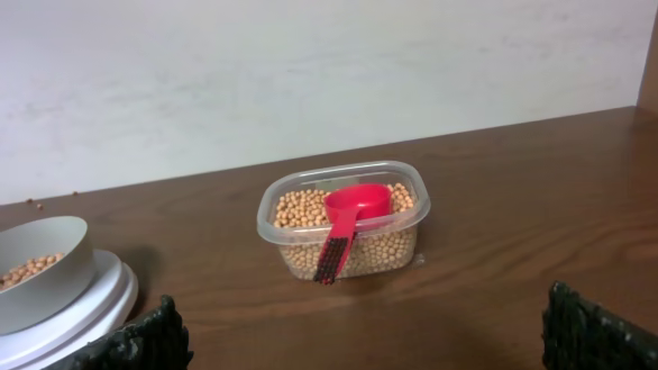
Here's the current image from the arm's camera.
How far in the gripper's pointing direction does the red plastic scoop lie beyond the fingertips, in mm? Digits only. -> 251
Does reaching the bowl at (34, 299) mean moving the hand left or right? -> left
What vertical jog, in the gripper's own frame, puts the fingertips in line with the scale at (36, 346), in mm? -> down: 150
What's the forward offset of the bowl at (34, 299) from the fingertips along the tool axis, in mm? Digits only. -> 150
